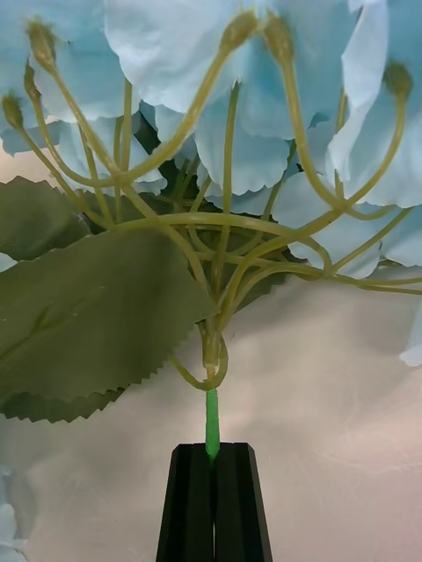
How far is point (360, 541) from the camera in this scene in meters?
0.12

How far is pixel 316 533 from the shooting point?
120 mm

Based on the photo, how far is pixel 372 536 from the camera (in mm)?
117
